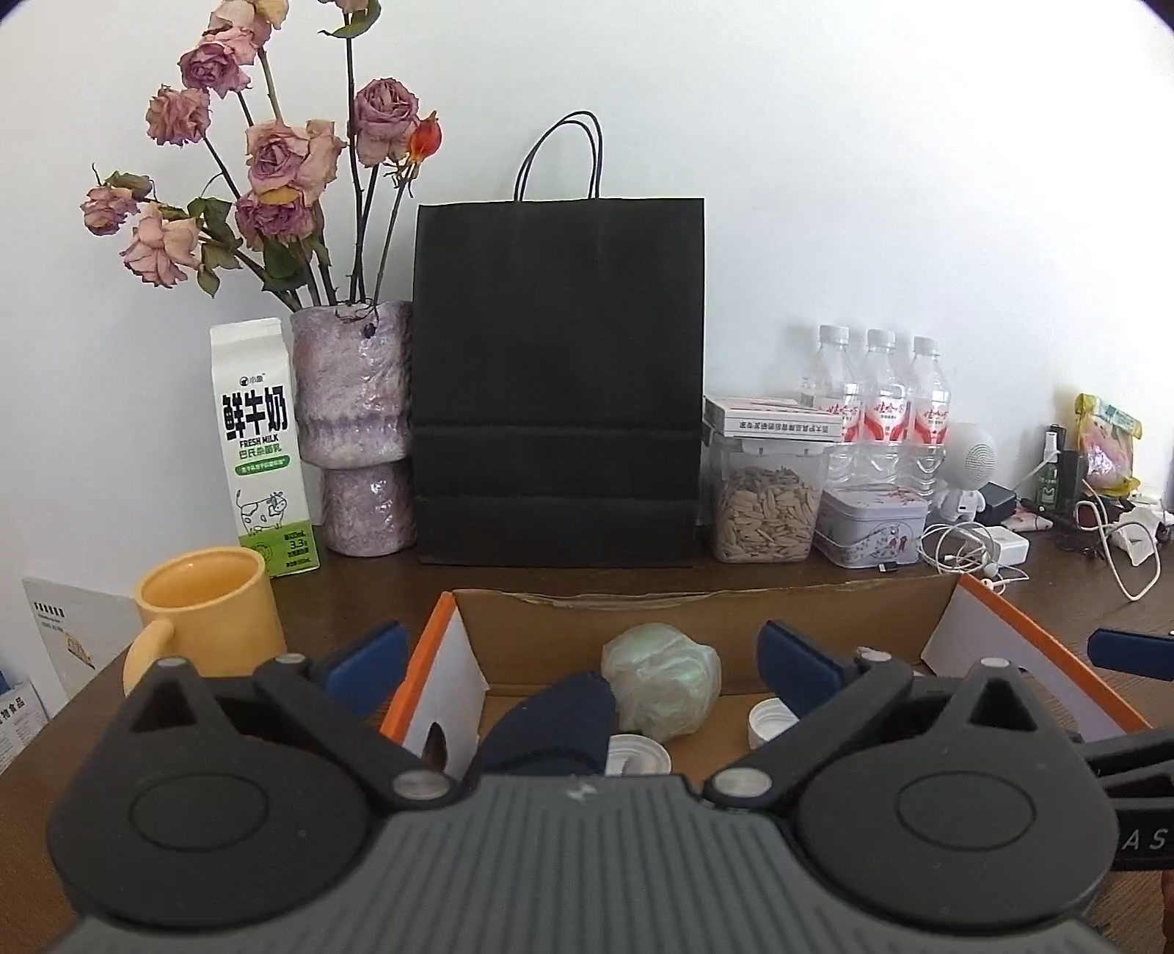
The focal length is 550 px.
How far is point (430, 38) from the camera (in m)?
0.451
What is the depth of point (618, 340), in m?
0.451
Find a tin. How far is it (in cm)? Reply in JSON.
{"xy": [870, 525], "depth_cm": 47.0}
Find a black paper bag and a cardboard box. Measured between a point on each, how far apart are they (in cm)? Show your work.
Black paper bag: at (558, 382), depth ~ 46.2 cm
Cardboard box: at (661, 617), depth ~ 30.0 cm
Difference in the image plane ~ 17.5 cm
Depth difference = 46.2 - 30.0 = 16.2 cm
Straight-line distance = sqrt(difference in the image plane**2 + depth difference**2) = sqrt(17.5**2 + 16.2**2) = 23.8 cm
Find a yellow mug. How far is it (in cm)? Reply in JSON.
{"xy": [210, 613], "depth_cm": 25.3}
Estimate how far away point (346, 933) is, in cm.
3.4
